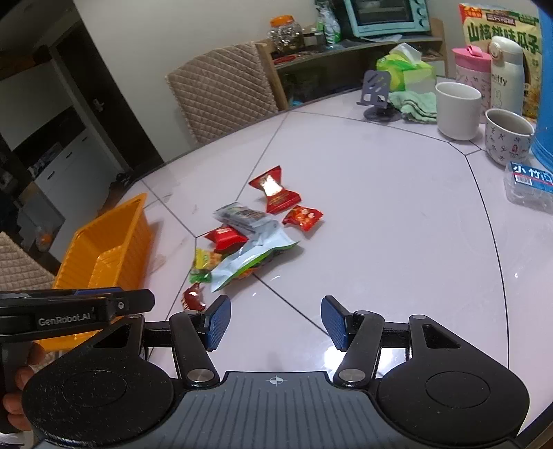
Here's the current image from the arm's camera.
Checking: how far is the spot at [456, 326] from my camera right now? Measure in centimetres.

Approximately 18.4 centimetres.

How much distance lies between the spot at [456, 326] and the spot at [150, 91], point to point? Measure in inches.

It comes to 60.3 inches.

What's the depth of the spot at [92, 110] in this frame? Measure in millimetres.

The depth is 2230 millimetres.

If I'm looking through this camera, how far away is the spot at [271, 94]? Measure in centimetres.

It's about 104.6 centimetres away.

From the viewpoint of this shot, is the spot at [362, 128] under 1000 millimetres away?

Yes

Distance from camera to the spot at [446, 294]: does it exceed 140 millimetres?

Yes

